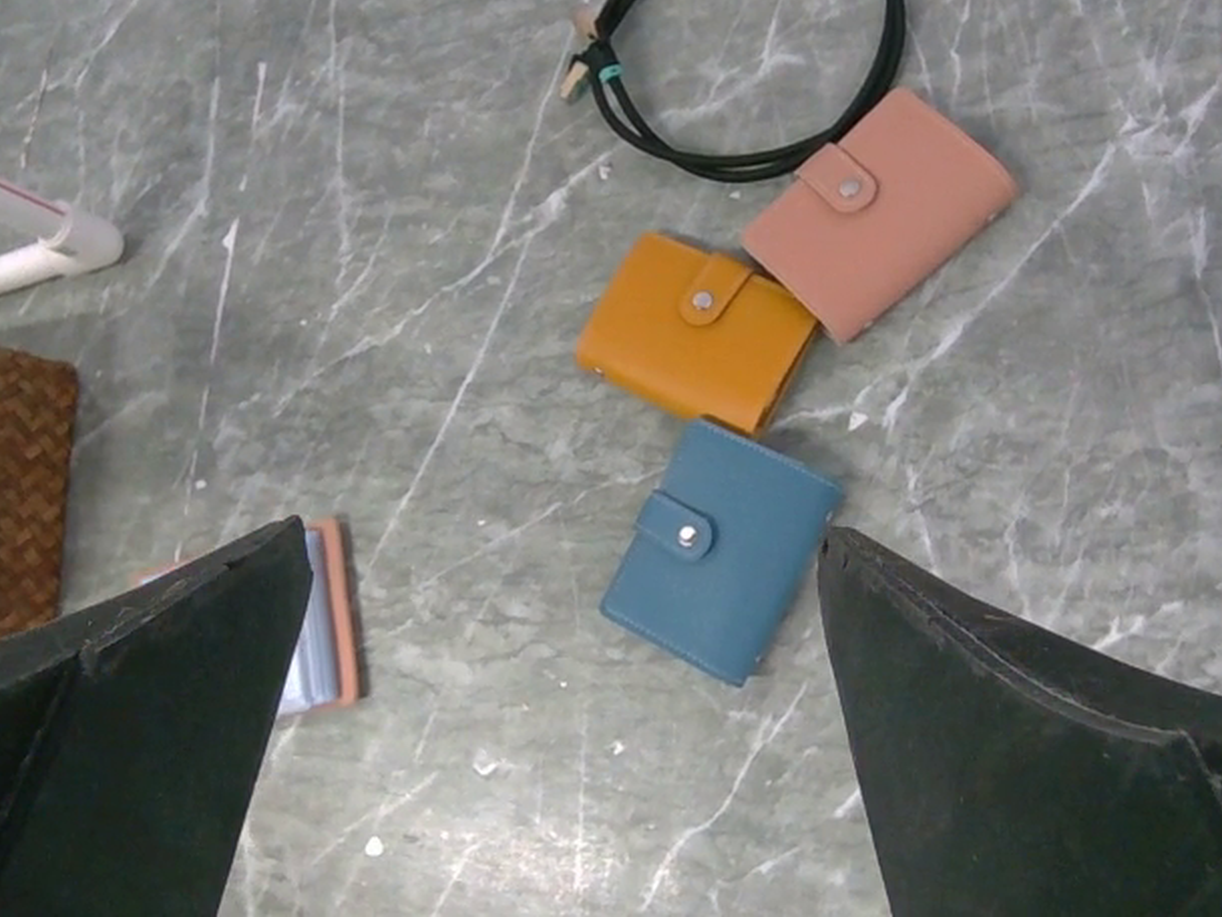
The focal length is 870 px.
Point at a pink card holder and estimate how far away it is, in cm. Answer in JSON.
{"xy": [905, 188], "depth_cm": 39.9}
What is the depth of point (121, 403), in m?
0.585
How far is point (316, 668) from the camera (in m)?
0.477
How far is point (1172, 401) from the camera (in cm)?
36.8
